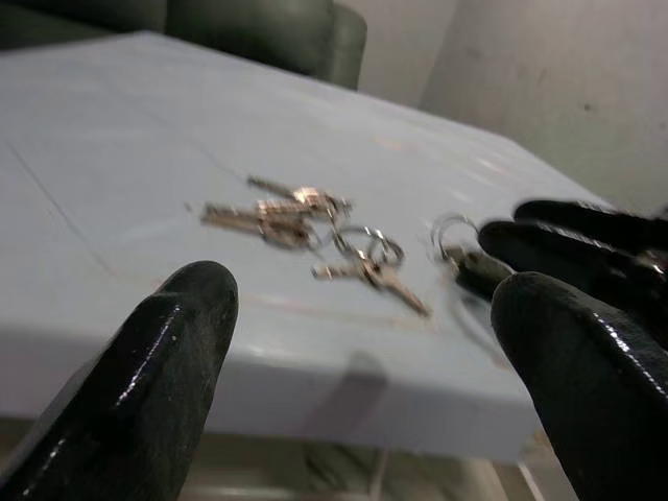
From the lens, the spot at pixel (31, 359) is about 0.135 metres away.
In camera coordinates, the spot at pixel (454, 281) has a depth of 0.248 metres.
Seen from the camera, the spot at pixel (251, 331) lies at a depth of 0.160 metres.
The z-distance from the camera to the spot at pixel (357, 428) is 0.165 metres.
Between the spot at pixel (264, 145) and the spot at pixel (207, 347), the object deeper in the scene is the spot at pixel (264, 145).
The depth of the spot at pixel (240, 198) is 0.256 metres.
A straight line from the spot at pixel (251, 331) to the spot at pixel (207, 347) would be 0.081 metres long.
